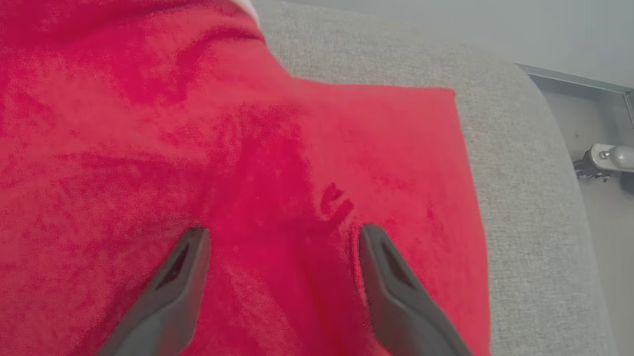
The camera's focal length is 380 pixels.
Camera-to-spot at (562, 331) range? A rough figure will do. 0.21 m
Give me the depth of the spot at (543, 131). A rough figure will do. 0.26 m
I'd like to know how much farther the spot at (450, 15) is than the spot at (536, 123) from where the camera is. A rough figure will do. 0.33 m
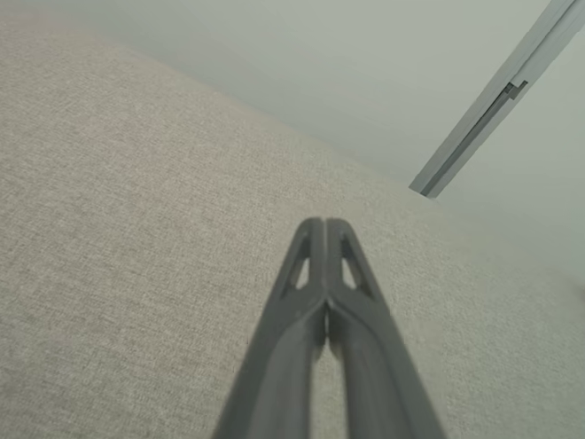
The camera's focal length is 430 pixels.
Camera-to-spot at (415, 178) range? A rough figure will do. 0.80 m
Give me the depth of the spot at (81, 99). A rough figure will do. 0.31 m
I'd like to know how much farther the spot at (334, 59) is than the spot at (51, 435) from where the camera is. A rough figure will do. 0.52 m
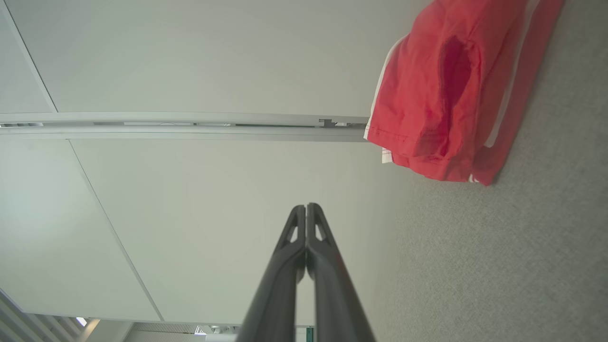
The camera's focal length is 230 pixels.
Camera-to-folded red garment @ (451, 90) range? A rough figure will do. 0.17 m
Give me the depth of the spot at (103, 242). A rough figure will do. 0.98 m
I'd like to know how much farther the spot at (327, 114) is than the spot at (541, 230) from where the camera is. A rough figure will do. 0.50 m
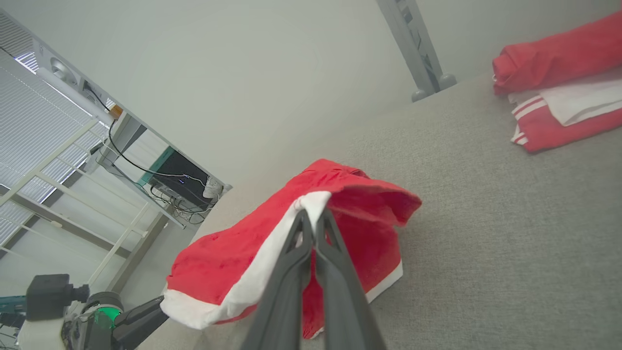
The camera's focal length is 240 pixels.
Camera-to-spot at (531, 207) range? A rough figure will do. 0.18 m
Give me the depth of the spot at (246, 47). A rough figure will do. 0.68 m
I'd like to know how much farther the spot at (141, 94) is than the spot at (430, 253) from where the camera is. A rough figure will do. 0.67 m
